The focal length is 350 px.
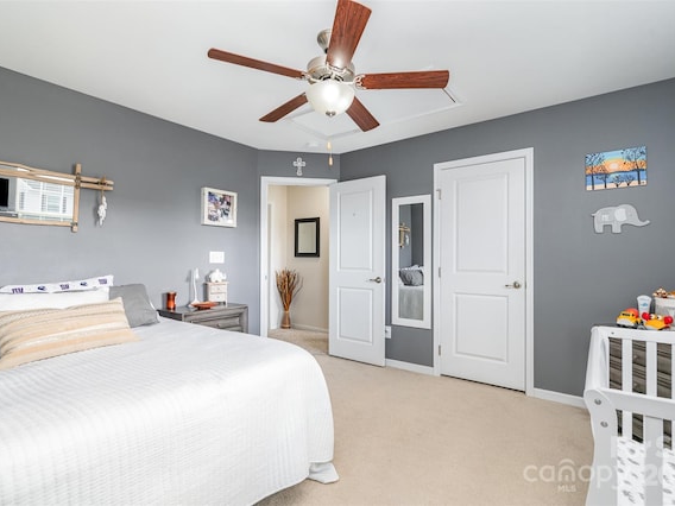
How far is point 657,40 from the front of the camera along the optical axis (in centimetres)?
197

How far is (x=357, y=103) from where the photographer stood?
202cm

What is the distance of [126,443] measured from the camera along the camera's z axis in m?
1.17

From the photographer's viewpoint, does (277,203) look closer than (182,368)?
No

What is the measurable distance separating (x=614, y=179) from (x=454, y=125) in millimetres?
1408

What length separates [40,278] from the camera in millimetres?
2572

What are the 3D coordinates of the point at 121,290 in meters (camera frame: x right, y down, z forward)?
(-1.56, 0.27, 2.63)

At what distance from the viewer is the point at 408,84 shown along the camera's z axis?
5.93 ft

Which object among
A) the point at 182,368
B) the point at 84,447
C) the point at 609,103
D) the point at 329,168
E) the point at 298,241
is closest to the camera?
the point at 84,447

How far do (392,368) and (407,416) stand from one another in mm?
1159

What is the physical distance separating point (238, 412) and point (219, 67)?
6.99 feet

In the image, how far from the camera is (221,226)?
3760mm

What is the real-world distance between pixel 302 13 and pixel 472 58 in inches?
43.4

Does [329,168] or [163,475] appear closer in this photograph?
[163,475]

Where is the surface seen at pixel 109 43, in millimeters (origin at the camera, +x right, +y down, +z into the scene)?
(-1355, -1253, 2170)

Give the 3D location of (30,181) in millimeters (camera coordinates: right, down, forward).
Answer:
(-2105, -494, 2521)

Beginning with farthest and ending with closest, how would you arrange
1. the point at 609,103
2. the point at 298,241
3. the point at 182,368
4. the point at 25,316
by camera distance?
the point at 298,241 → the point at 609,103 → the point at 25,316 → the point at 182,368

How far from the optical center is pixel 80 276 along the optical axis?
2.75 m

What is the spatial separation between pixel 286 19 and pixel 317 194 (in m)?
3.79

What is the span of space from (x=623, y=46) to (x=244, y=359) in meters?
2.79

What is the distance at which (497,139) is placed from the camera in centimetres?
316

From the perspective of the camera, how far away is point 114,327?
6.81 feet

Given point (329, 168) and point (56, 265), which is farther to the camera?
point (329, 168)
